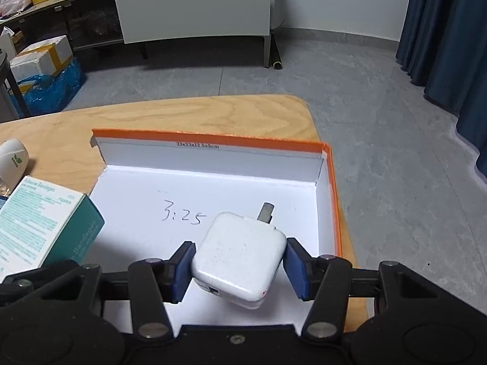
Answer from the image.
Between the teal carton at x=47, y=223 and the orange-rimmed white box, the lens is nearest to the teal carton.
To fit around the white charger, the fingers should spread 0.036 m.
In this image, the depth of the white charger is roughly 0.123 m.
Measured point to point, the teal carton at x=47, y=223 and the orange-rimmed white box at x=159, y=193 are 0.135 m apart.
